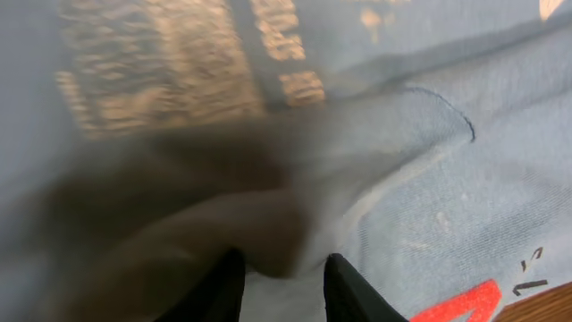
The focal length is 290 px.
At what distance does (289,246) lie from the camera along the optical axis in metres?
0.10

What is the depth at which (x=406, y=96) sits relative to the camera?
101 millimetres

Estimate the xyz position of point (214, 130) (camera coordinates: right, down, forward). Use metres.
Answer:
(-0.024, -0.010, 0.095)

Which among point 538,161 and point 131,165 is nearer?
point 131,165

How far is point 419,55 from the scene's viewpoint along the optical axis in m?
0.10

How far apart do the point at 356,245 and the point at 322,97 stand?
5.5cm

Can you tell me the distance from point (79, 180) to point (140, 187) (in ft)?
0.06

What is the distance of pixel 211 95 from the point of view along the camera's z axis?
9.5 cm

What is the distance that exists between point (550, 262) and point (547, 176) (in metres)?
0.03

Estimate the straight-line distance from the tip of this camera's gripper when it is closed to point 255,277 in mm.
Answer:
14

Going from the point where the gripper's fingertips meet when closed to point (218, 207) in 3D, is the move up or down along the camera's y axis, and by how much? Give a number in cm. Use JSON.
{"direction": "up", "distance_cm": 1.8}

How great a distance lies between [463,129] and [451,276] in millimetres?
55

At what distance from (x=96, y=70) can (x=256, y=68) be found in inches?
1.94

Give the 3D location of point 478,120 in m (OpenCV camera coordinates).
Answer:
(0.072, -0.016, 0.108)

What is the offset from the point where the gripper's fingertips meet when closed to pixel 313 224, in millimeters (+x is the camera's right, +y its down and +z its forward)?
(10, -12, 6)

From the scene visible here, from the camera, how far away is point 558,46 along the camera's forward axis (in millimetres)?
109

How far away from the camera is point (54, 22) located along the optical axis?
0.09 m

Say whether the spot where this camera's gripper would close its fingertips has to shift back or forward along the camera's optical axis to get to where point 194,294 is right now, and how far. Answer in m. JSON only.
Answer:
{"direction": "back", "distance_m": 0.031}

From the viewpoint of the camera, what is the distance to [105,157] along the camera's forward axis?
3.56 inches

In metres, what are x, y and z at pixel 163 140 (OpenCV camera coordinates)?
(-0.040, -0.007, 0.092)

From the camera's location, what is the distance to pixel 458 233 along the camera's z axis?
106mm

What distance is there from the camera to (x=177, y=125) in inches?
3.71
